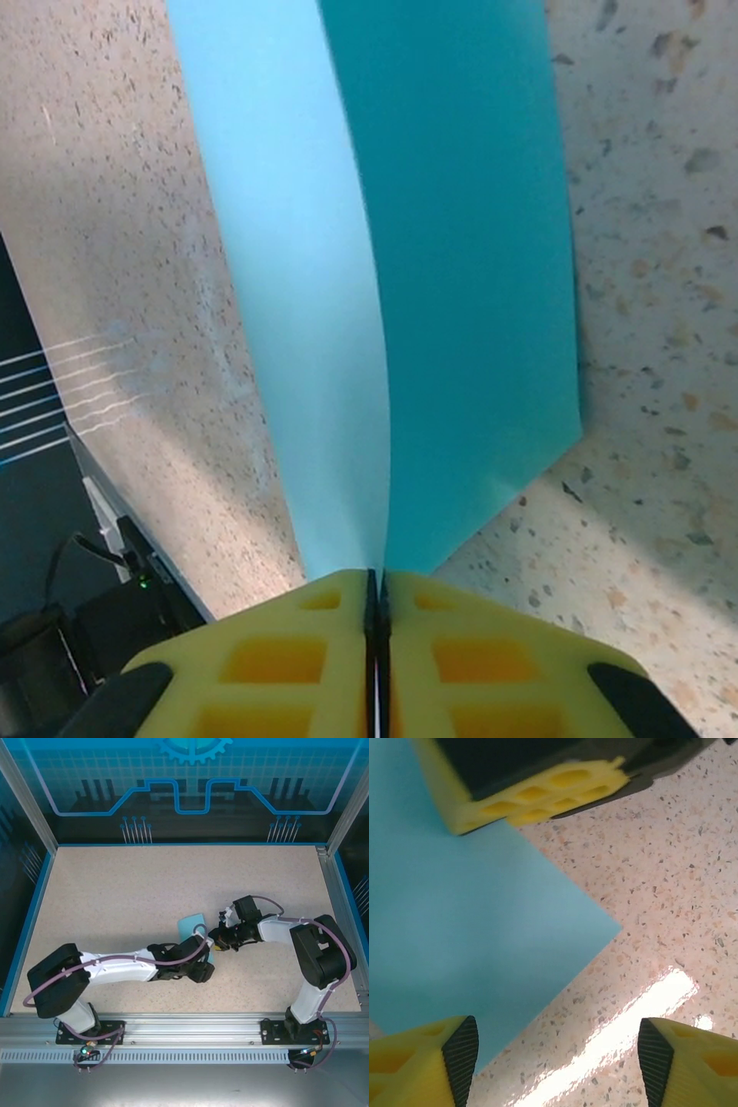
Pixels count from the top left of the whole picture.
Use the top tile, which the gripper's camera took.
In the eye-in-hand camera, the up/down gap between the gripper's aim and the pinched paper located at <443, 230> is 56 millimetres up.
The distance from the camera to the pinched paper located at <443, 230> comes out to 72 millimetres.
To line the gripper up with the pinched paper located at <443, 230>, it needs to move 8 millimetres right.
